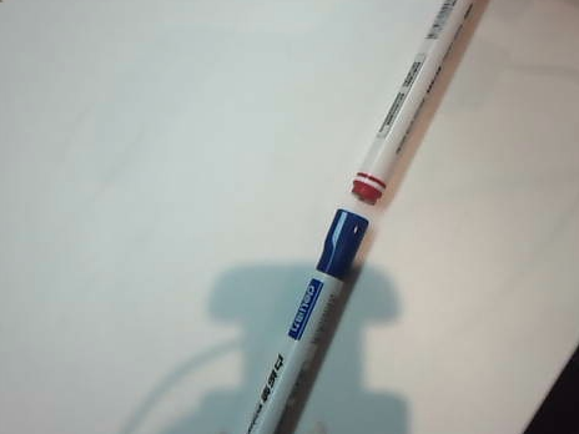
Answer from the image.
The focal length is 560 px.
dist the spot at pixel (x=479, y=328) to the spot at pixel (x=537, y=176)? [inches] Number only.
2.9
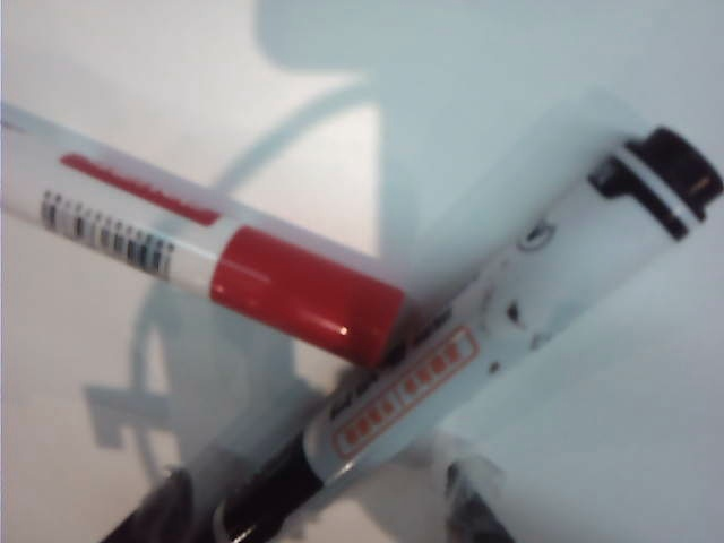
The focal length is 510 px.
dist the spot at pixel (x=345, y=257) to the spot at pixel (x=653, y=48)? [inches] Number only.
2.3
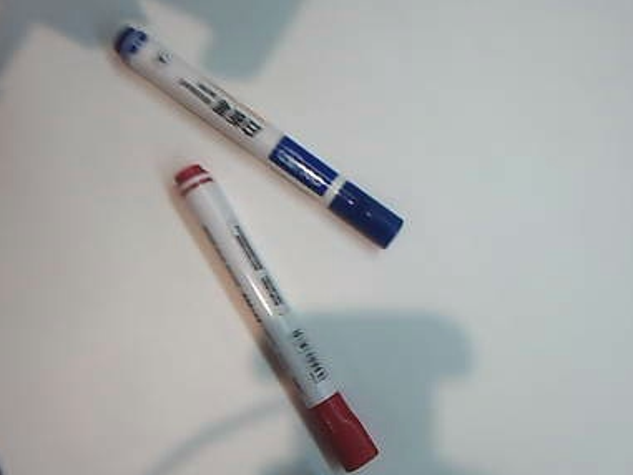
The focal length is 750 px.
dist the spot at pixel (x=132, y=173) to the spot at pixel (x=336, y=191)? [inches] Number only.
3.5
